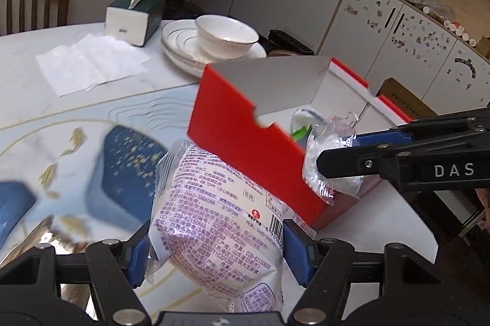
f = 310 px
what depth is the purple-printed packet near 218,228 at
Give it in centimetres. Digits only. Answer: 12.1
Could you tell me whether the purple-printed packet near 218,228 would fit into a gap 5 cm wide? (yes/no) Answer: No.
